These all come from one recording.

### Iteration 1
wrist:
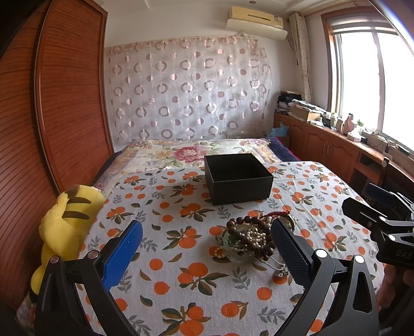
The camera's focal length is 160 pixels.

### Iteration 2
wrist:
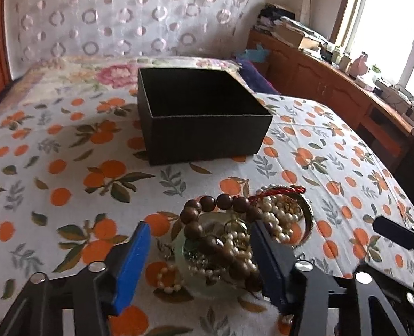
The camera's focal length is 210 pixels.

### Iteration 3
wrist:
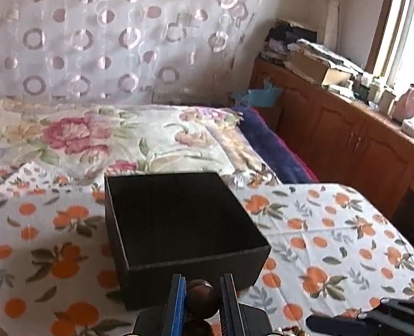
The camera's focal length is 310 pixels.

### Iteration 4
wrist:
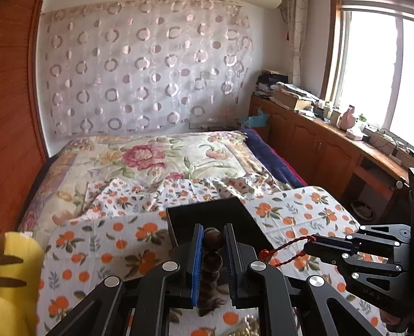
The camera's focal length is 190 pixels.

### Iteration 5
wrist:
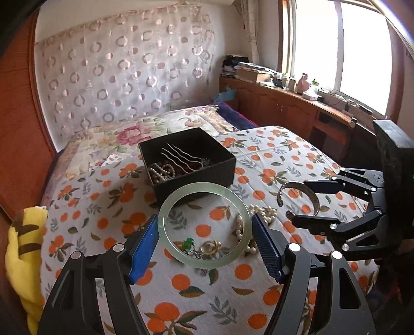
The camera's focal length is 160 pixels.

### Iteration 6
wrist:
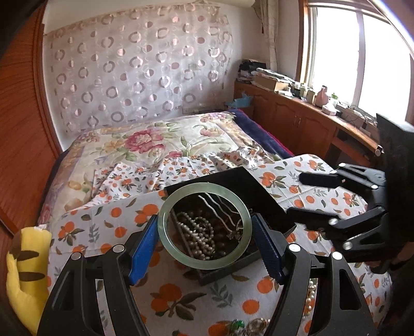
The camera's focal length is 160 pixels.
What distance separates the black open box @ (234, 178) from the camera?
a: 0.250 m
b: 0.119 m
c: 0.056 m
a: 0.250 m
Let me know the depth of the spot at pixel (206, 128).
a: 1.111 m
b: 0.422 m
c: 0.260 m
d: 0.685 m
a: 1.111 m
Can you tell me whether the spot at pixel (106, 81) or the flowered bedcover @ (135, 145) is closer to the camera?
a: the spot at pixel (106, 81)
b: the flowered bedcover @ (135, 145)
b: the flowered bedcover @ (135, 145)
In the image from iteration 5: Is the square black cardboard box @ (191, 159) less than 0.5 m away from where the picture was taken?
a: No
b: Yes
b: Yes
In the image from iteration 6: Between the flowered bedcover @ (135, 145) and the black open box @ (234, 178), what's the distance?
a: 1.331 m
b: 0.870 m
b: 0.870 m
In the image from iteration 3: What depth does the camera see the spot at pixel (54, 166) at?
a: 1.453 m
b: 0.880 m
b: 0.880 m
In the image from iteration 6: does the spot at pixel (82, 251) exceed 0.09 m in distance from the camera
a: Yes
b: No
a: Yes
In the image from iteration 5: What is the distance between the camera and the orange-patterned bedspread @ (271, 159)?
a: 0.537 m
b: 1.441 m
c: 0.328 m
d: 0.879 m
c: 0.328 m
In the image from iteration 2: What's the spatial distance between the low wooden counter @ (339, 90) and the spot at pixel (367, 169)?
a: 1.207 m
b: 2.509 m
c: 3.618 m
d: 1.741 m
a: 1.207 m
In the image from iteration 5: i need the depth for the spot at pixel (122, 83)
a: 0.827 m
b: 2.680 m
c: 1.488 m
c: 1.488 m
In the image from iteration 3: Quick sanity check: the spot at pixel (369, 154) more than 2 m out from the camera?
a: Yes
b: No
b: No
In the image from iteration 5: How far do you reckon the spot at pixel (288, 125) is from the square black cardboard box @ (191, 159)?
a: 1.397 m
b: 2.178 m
a: 1.397 m
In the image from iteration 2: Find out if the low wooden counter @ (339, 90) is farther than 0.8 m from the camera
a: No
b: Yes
b: Yes
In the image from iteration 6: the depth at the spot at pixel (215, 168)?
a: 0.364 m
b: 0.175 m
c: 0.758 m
c: 0.758 m
